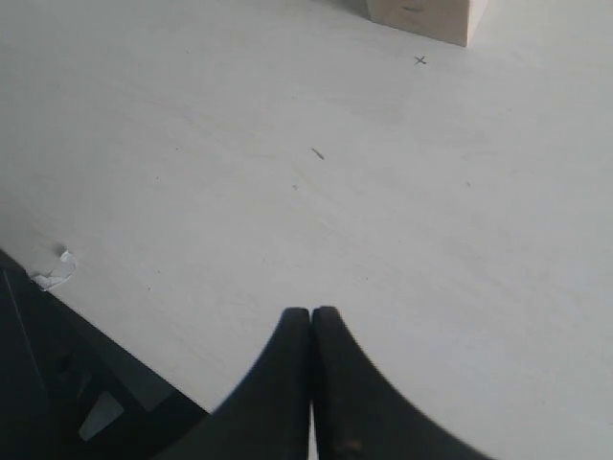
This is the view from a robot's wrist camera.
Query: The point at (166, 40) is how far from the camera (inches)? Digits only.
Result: 17.6
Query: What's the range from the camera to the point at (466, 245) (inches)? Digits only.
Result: 13.1
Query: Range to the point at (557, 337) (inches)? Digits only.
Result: 12.0
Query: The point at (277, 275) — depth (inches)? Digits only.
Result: 14.6
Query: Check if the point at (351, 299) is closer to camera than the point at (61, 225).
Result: yes
